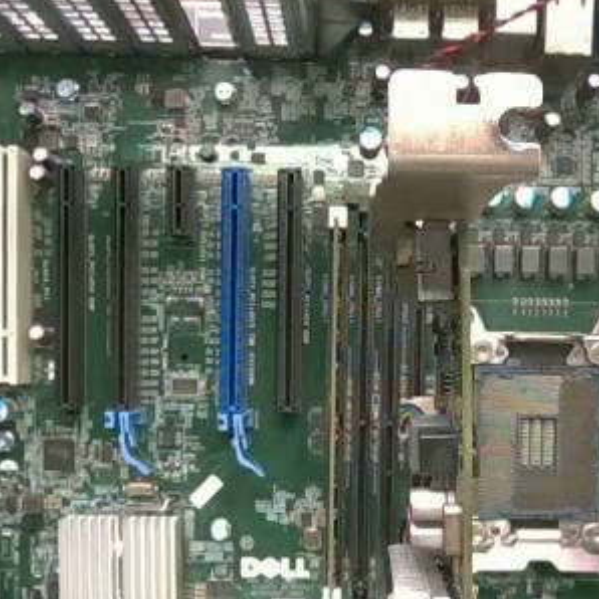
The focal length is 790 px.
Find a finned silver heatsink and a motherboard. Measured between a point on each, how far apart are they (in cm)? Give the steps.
Finned silver heatsink: pixel (115, 559), depth: about 29.5 cm
Motherboard: pixel (206, 380), depth: about 30.0 cm
Gap in the image plane: about 7.5 cm
Depth gap = 30.0 - 29.5 = 0.5 cm
Total distance = sqrt(gap in the image plane^2 + depth gap^2) = sqrt(7.5^2 + 0.5^2) = 7.5 cm
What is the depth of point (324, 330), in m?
0.300
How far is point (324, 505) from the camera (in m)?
0.303
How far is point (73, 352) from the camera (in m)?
0.295
